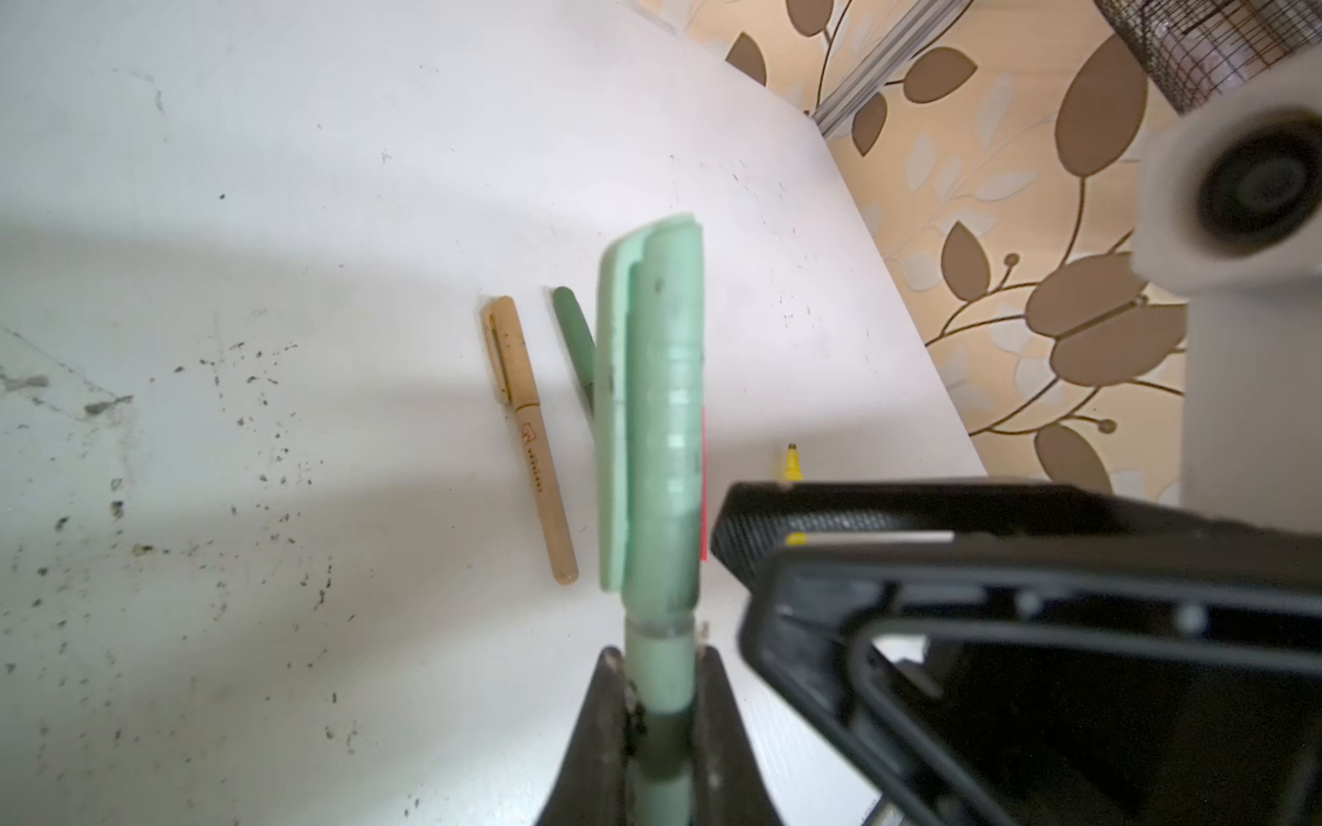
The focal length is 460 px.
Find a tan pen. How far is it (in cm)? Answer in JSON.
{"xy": [532, 442], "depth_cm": 21.6}
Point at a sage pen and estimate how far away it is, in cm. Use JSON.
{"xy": [658, 637], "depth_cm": 8.3}
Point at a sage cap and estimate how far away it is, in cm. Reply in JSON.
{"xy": [655, 400], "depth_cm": 7.9}
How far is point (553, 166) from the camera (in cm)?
31.5
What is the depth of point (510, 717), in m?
0.18
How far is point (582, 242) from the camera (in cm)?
30.4
